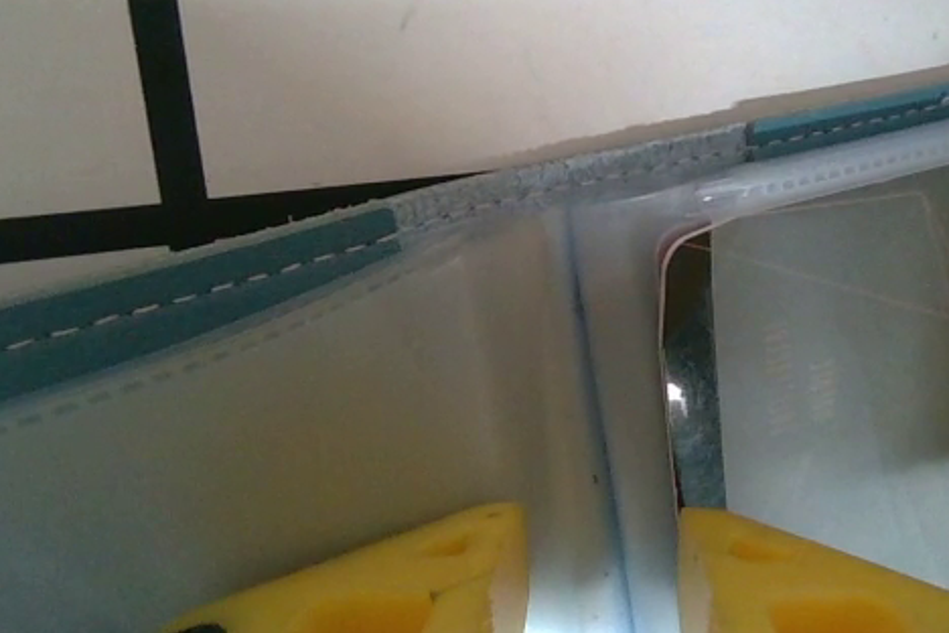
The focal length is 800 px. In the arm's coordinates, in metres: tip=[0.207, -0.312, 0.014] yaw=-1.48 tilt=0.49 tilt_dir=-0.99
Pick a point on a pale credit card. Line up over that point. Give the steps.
Pale credit card: pixel (854, 347)
Going straight down, the gripper lands at: (596, 540)
Error right in the picture ≈ 0.037 m
Error up in the picture ≈ 0.018 m
Picture right, in the arm's axes = (cos(yaw), sin(yaw)) = (cos(-1.48), sin(-1.48)) = (0.091, -0.996)
Picture up, in the arm's axes = (-sin(yaw), cos(yaw)) = (0.996, 0.091)
Move = error right · picture right + error up · picture up = 0.037 · (0.091, -0.996) + 0.018 · (0.996, 0.091) = (0.021, -0.035) m
Goal = tip + move = (0.207, -0.312) + (0.021, -0.035) = (0.228, -0.347) m
Length of the move = √(0.021² + (-0.035)²) = 0.041 m
Already lined up (within 0.02 m)? 0.041 ≥ 0.02, so no
